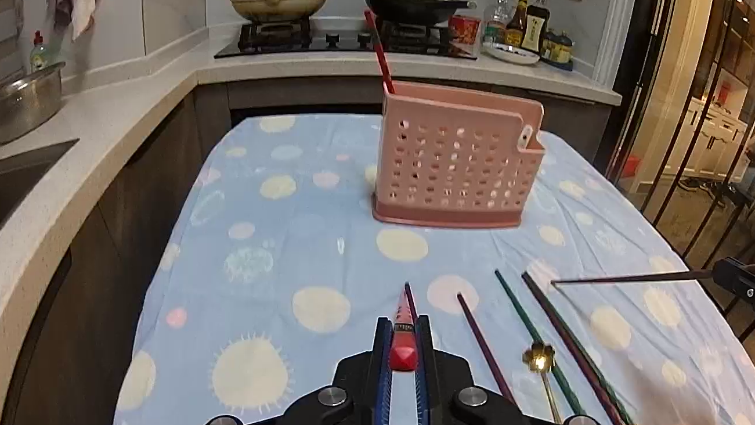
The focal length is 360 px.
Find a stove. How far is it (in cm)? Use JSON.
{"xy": [344, 40], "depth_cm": 94.9}
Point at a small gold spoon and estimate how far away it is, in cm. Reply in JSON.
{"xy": [541, 366], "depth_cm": 27.0}
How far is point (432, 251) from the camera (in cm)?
37.5
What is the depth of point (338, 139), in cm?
54.5
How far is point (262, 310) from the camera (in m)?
0.29
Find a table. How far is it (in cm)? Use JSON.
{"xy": [263, 264], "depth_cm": 32.9}
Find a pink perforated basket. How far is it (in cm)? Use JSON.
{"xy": [454, 165], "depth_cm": 36.4}
